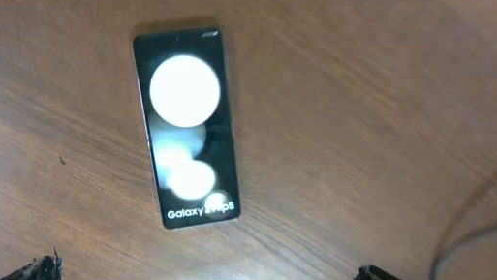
* **real length of the phone:** 16.4 centimeters
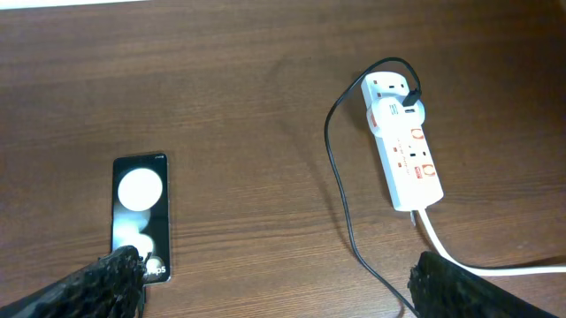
* **real length of the white plug adapter:** 21.0 centimeters
